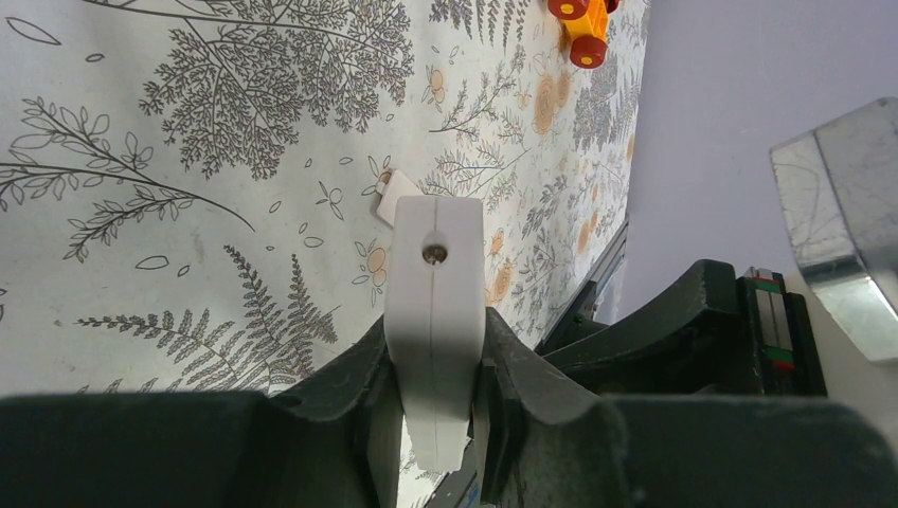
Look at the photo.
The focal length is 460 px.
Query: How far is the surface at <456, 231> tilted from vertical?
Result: 22°.
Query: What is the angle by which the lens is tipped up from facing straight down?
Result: 60°.
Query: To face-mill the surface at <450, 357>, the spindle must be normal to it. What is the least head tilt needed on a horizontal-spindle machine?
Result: 28°.
